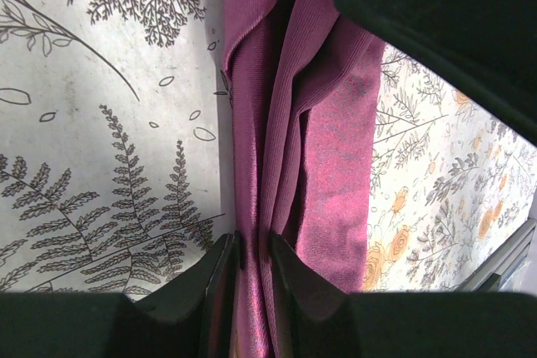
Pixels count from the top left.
**Question:** How far do the fingertips need to slide left or right to match up with the cloth at x=288, y=64?
**Answer:** 1.3 centimeters to the right

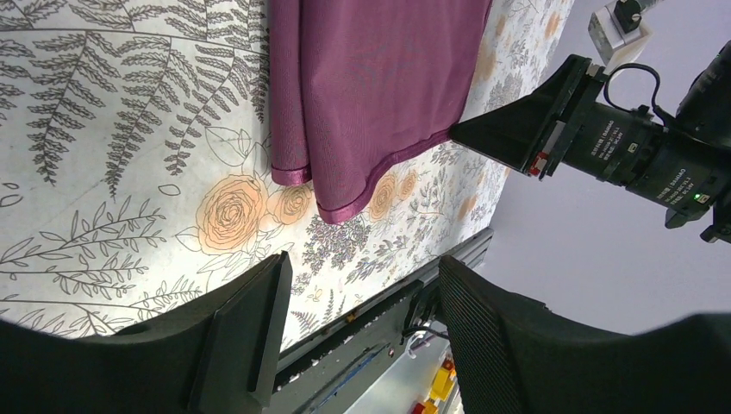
**Question:** How far do the fingertips need to slide left or right to match up with the cloth at x=374, y=58?
**Answer:** 0.6 centimeters to the right

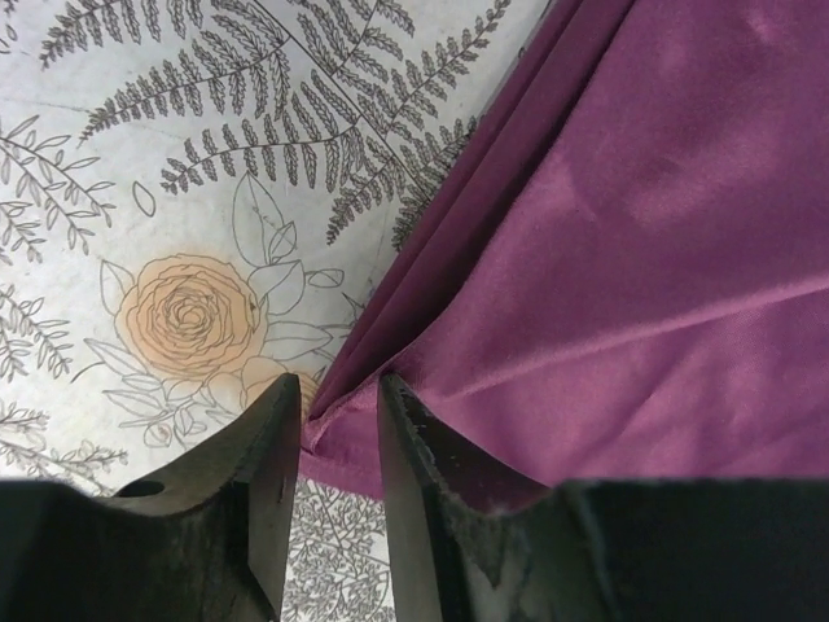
**Question:** How far do the fingertips need to slide left or right to match up with the cloth at x=649, y=344?
**Answer:** 9.9 centimeters to the right

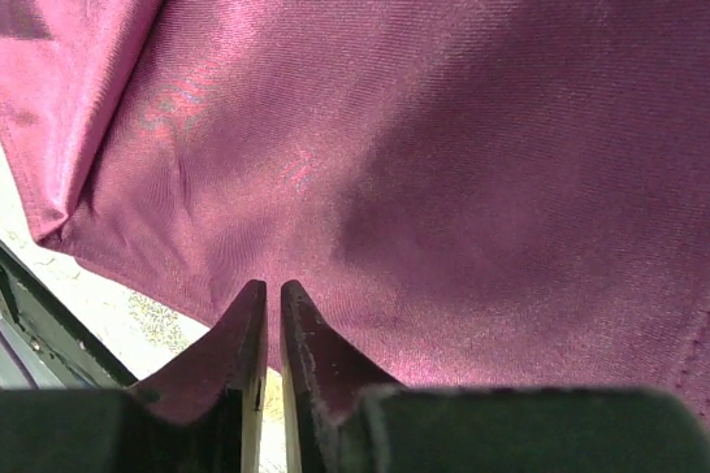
**Question:** How far do the fingertips need to slide left or right to match up with the cloth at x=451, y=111?
**Answer:** 3.3 centimeters to the right

